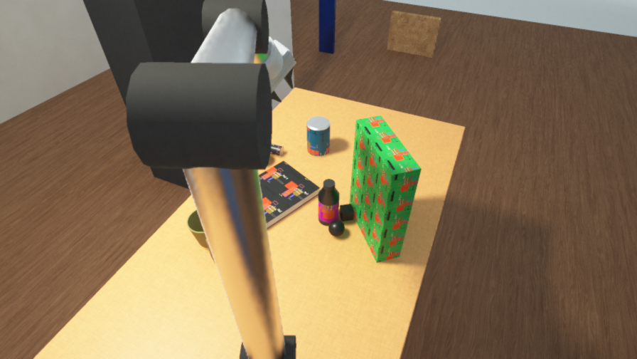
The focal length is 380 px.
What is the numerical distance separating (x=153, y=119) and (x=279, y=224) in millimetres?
805

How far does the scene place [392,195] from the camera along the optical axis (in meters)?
0.771

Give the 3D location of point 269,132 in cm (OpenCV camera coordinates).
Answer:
(-3.7, -3.5, 28.3)

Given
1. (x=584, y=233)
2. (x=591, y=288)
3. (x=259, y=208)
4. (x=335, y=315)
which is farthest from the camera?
(x=584, y=233)

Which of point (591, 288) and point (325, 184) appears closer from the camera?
point (325, 184)

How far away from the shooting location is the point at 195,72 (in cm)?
23.7

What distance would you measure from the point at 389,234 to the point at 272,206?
0.339m

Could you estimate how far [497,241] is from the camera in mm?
2123

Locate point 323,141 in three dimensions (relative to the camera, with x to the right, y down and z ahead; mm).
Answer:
(14, -118, 1182)

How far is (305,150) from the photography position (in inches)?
49.11

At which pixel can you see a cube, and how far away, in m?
(346,212), 1.007 m

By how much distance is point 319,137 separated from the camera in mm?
1169

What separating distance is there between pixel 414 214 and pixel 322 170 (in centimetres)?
31.0

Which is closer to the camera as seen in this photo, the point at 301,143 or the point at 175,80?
the point at 175,80

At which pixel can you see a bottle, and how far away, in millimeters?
[328, 203], 954 millimeters

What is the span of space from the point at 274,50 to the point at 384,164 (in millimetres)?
309

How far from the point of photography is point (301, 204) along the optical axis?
1.067 m

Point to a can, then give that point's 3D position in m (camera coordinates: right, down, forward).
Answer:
(318,136), at (-0.001, -0.132, 1.165)

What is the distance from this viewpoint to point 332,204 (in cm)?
95.9

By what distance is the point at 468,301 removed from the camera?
1.858 meters

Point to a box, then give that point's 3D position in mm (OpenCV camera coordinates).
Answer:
(382, 186), at (133, 16, 794)
